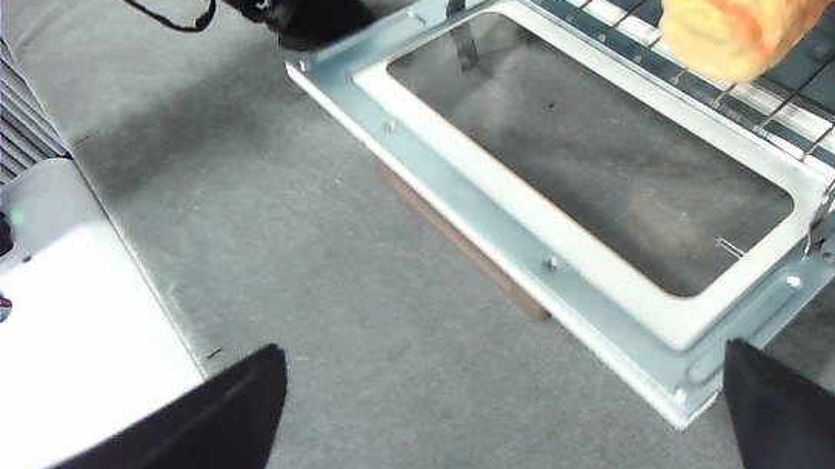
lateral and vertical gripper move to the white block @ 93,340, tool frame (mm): left 239; down 151
